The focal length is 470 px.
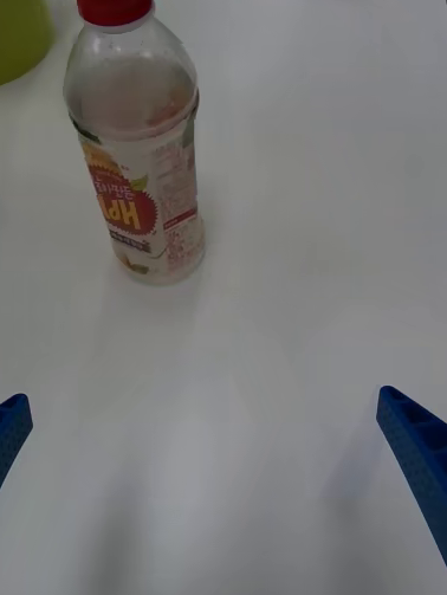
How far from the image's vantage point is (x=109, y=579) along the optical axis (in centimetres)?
25.8

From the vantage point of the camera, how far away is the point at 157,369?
1.027ft

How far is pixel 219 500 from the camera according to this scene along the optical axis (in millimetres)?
277

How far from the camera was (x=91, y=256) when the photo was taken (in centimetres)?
35.4

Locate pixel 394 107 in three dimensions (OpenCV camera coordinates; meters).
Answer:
(0.163, -0.182, 0.437)

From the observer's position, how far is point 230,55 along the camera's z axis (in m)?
0.470

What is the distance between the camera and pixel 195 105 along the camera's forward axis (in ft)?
0.758

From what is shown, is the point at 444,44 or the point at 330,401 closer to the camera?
the point at 330,401

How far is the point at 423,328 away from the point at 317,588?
17.8 centimetres

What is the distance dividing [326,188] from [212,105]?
141 millimetres

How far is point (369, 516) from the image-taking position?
276 millimetres

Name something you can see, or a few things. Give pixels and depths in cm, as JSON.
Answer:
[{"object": "label", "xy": [141, 208], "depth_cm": 26.1}, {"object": "bottle", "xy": [136, 135], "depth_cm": 21.7}]

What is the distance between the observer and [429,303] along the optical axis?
1.116 feet

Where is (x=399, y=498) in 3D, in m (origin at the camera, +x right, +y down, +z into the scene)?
(0.103, 0.117, 0.280)

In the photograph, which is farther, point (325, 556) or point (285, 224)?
point (285, 224)

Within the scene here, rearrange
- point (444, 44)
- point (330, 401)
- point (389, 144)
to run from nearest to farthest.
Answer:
point (330, 401) < point (389, 144) < point (444, 44)

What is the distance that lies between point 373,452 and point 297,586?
0.284 ft

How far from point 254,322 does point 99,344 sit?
4.29 inches
